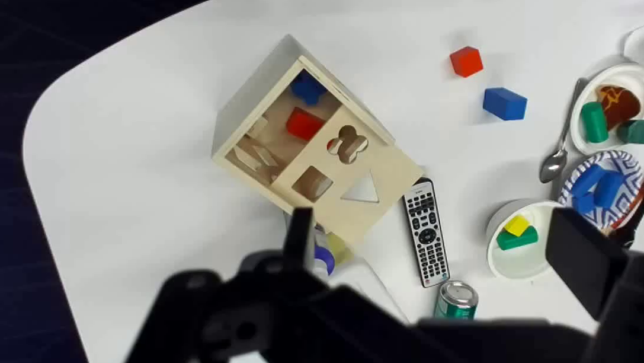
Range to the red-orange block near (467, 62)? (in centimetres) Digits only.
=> 55.6
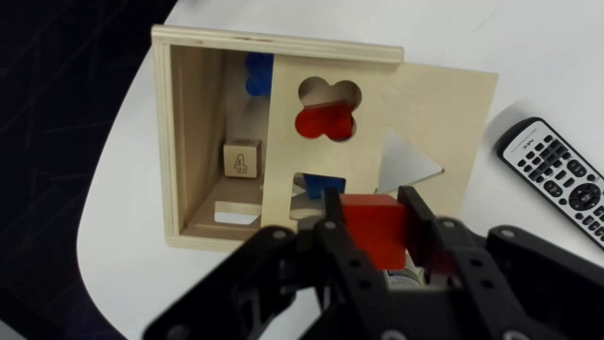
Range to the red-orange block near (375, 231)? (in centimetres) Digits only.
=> 15.3
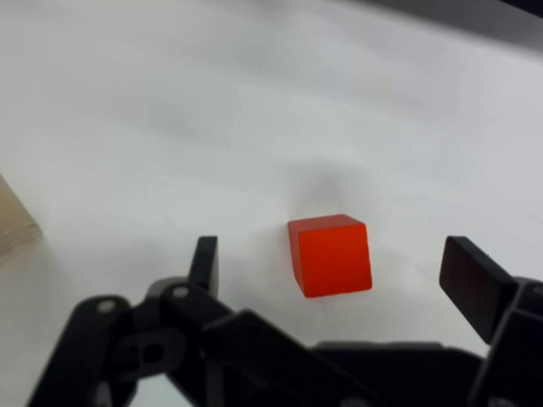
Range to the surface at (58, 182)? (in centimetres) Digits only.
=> 18.5
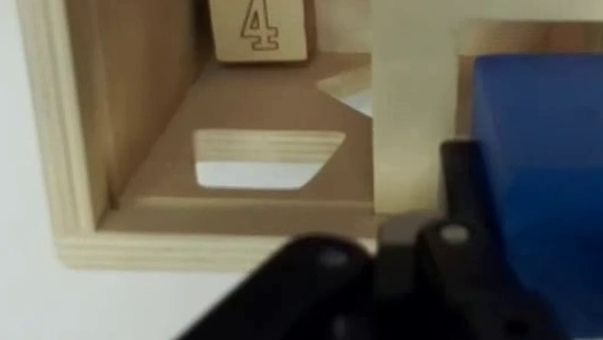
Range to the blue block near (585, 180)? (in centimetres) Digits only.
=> 12.0
